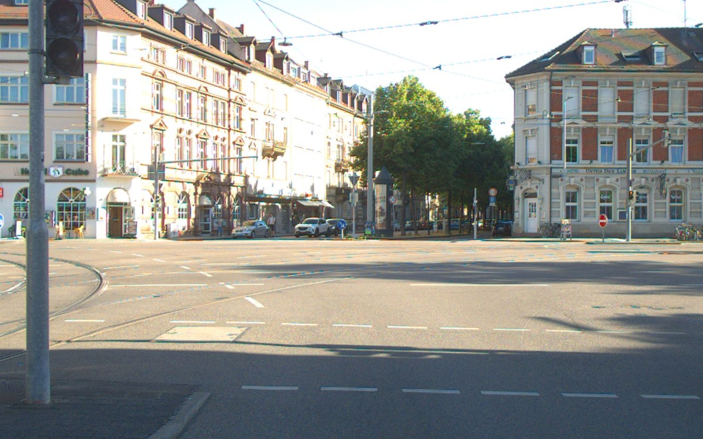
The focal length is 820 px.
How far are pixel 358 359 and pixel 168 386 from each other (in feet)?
7.20

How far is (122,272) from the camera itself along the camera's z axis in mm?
19576

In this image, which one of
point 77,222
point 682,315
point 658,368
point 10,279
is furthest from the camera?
point 77,222

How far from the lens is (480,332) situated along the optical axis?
33.9 ft

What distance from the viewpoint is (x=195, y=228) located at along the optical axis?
6763 cm

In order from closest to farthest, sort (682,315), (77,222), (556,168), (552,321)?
(552,321) < (682,315) < (556,168) < (77,222)

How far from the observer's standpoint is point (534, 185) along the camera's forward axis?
2290 inches

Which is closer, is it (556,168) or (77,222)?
(556,168)

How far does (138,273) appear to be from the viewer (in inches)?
755

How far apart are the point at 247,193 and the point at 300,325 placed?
66845 millimetres

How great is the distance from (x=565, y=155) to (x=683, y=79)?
33.7 ft

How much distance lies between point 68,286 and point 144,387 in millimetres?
9838

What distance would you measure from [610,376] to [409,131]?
60875 millimetres

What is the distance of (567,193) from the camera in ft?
191

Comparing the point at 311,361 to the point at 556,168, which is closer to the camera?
the point at 311,361

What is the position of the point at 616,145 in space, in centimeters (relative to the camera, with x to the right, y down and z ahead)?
(1868, -493, 5738)

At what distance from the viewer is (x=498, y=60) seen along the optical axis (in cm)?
2257

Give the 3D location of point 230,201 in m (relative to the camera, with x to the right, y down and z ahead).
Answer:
(-10.83, -1.53, 73.63)

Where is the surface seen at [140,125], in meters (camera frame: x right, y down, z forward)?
(-15.04, -6.45, 59.25)

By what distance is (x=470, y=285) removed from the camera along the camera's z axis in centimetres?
1667

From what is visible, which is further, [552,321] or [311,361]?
[552,321]

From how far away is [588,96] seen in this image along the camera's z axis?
188 feet

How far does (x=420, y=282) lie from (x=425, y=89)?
54.0m
